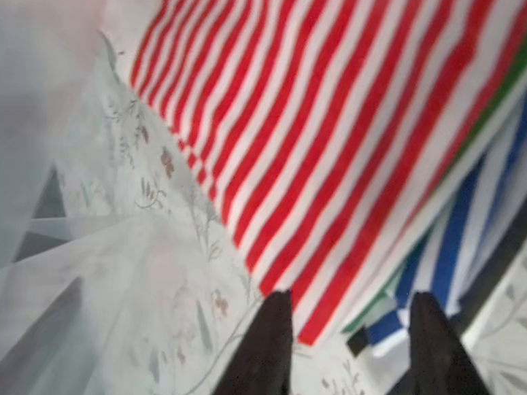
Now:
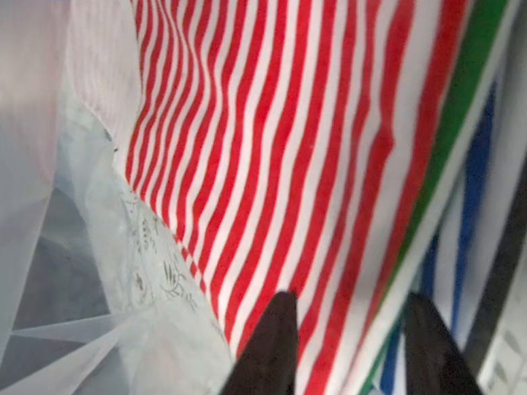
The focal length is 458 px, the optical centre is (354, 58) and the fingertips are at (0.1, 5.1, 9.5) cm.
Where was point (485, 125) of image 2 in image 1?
out of view
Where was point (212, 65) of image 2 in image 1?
out of view
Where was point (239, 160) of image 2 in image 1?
[273, 68]
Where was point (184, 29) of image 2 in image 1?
out of view
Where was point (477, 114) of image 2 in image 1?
out of view
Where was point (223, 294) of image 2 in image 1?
[237, 200]
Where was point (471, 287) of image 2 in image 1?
[506, 207]
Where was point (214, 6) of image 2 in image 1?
out of view
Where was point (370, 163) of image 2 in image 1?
[440, 74]
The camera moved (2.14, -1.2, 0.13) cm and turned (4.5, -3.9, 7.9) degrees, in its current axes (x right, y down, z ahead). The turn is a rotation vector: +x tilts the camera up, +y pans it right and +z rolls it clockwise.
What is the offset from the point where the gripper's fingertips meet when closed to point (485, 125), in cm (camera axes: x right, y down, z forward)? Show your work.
Match in image 1: out of view, so can't triangulate
Estimated depth ≈ 8.4 cm
Right of the camera = (x − centre x) × depth / focal length = (485 − 354) × 8.4 / 458 = 2.4 cm
Down from the camera = (y − centre y) × depth / focal length = (125 − 58) × 8.4 / 458 = 1.2 cm
Offset = (right, down, depth) − fingertips = (2.4, 1.2, 8.4) − (0.1, 5.1, 9.5) = (2.3, -3.9, -1.1) cm
Would closing now pinch that exact spot? no
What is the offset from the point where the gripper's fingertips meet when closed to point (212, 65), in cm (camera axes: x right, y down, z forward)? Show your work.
Match in image 1: out of view, so can't triangulate
Estimated depth ≈ 14.2 cm
Right of the camera = (x − centre x) × depth / focal length = (212 − 354) × 14.2 / 458 = -4.4 cm
Down from the camera = (y − centre y) × depth / focal length = (65 − 58) × 14.2 / 458 = 0.2 cm
Offset = (right, down, depth) − fingertips = (-4.4, 0.2, 14.2) − (0.1, 5.1, 9.5) = (-4.5, -4.9, 4.7) cm
Would closing now pinch that exact spot? no
